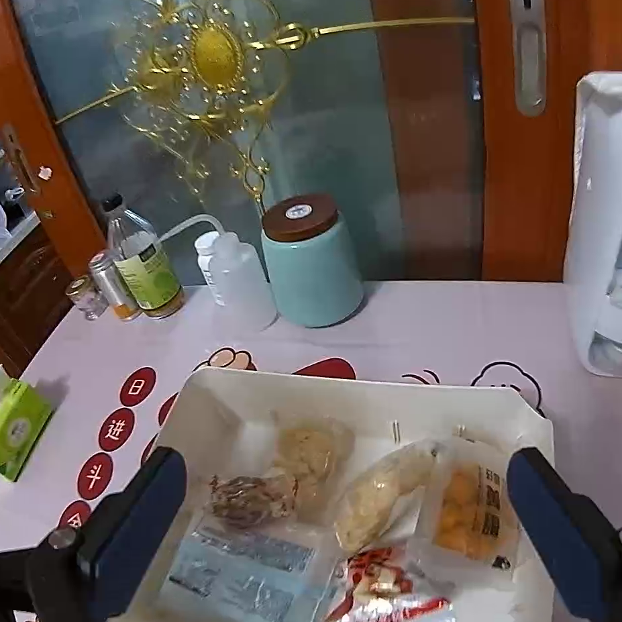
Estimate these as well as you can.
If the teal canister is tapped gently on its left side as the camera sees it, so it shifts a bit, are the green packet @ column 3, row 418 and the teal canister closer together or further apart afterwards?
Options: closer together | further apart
further apart
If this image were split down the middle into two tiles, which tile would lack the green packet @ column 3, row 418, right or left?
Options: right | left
right
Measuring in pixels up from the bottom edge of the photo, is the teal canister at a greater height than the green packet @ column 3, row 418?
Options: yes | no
yes
